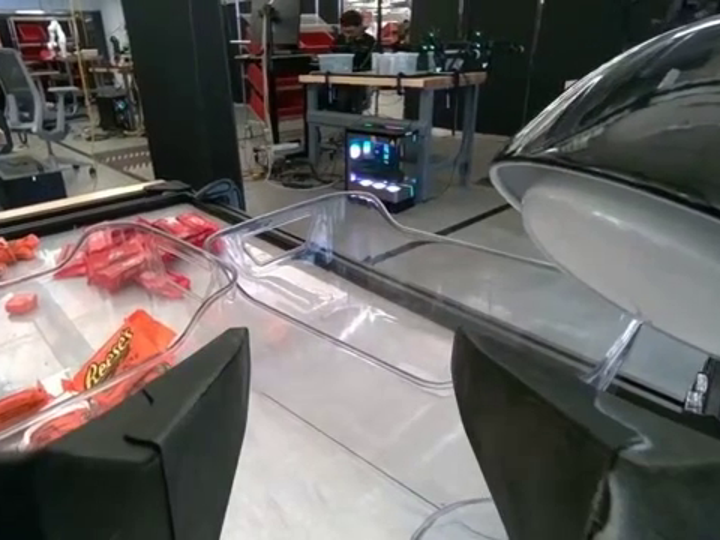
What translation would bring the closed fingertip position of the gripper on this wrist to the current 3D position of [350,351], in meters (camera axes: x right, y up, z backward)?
(-0.009, -0.048, -0.288)

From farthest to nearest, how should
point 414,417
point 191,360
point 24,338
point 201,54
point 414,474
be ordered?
1. point 201,54
2. point 24,338
3. point 414,417
4. point 414,474
5. point 191,360

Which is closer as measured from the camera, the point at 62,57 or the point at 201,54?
the point at 201,54

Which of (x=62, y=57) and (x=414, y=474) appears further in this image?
(x=62, y=57)

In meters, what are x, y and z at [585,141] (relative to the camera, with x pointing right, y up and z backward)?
(0.061, 0.035, -0.139)

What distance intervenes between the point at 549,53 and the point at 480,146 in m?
0.80

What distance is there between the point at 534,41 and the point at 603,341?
12.806 feet

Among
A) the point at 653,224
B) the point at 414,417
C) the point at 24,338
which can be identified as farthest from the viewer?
the point at 24,338

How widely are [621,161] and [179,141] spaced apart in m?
3.17

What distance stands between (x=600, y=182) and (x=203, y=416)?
11.5 centimetres

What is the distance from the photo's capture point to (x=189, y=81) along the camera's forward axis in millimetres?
2722

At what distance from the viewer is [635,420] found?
0.229ft

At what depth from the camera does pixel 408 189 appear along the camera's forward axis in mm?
3185

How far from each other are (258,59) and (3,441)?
3622 millimetres

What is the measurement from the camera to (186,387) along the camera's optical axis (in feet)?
0.23

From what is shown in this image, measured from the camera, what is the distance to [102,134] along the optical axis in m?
4.43

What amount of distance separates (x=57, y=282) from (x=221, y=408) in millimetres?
532

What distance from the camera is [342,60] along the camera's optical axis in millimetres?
3384

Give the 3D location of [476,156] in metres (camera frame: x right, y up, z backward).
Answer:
(0.900, 0.890, -3.916)

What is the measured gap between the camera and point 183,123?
2870 millimetres

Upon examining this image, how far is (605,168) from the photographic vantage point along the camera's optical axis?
13.0 cm

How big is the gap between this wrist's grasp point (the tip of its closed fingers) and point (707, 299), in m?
0.09

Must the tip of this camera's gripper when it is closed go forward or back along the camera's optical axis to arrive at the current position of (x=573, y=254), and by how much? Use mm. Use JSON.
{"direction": "forward", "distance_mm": 49}

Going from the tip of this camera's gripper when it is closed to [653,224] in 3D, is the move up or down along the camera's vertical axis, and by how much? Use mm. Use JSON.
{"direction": "up", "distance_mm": 29}

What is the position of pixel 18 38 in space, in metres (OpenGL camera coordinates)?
(-2.776, 1.890, -3.666)

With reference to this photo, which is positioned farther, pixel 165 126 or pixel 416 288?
pixel 165 126

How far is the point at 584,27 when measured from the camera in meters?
3.60
